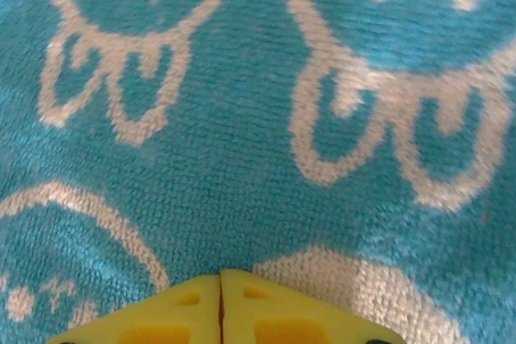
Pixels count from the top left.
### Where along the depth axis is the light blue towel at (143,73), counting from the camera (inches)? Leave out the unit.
4.0

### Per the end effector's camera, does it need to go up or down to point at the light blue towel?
up

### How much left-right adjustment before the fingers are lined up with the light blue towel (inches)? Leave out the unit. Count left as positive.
0.7

